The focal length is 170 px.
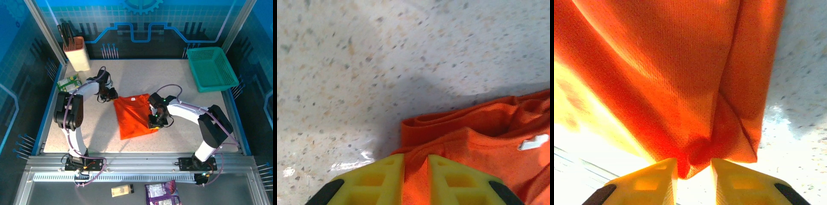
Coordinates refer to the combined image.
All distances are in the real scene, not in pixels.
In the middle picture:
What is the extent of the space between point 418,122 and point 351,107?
4.6cm

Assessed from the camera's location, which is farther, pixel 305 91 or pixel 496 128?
pixel 496 128

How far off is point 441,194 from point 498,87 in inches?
4.67

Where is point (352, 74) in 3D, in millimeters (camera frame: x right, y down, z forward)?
(-36, -16, 99)

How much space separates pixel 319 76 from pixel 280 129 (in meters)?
0.037

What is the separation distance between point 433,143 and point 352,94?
0.195 feet

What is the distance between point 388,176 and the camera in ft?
0.217

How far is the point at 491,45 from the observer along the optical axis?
5.09 inches

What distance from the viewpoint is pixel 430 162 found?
0.263 ft

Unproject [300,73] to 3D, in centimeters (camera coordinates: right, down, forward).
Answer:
(-6.1, -1.5, 8.9)

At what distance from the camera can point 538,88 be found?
0.165 m

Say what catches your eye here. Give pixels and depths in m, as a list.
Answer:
- t-shirt (477,141): 0.120 m

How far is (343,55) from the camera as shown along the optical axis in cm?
9.4

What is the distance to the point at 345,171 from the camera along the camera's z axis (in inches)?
4.51

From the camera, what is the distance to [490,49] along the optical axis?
13.0 cm

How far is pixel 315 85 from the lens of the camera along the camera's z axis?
3.66 inches

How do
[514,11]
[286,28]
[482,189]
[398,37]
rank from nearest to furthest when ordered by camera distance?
[482,189]
[286,28]
[398,37]
[514,11]

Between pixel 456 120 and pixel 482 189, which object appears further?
pixel 456 120
